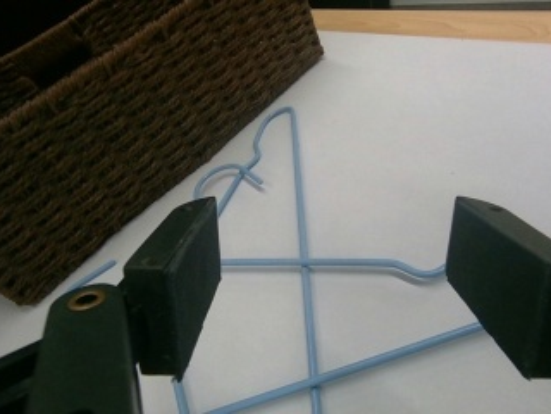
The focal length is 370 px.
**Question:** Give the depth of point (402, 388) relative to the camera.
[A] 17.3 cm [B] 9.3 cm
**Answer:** A

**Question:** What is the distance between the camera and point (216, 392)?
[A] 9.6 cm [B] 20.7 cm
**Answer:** B

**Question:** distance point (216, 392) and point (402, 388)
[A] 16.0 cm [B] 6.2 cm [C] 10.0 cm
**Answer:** C

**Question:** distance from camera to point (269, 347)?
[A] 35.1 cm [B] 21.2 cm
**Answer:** B

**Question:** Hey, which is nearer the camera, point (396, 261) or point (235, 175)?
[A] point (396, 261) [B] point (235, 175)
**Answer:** A

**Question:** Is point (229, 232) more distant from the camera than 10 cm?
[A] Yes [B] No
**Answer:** A

